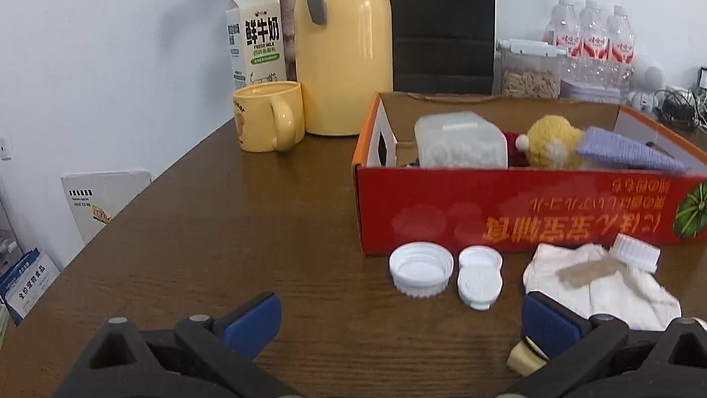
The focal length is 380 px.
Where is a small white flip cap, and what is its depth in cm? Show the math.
Position in the image: (479, 276)
Edges: (457, 277), (501, 277)
Span in pixels = 501 - 457 = 44 px
Real span: about 2.8 cm
Depth = focal length * real span / span in pixels = 380 * 2.8 / 44 = 24.2 cm
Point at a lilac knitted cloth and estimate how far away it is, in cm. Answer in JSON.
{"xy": [632, 152], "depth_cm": 25.8}
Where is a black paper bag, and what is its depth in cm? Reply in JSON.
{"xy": [440, 10], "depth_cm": 55.8}
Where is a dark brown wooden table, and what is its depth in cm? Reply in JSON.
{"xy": [203, 218], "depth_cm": 32.2}
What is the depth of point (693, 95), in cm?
61.9
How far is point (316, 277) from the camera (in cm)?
25.3
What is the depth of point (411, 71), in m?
0.606
